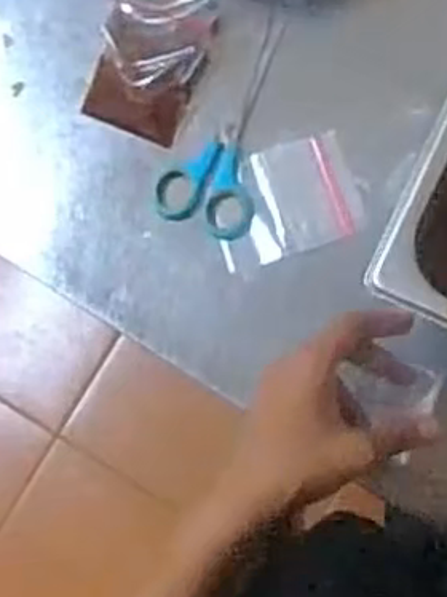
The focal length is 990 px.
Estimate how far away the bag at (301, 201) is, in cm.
67.2
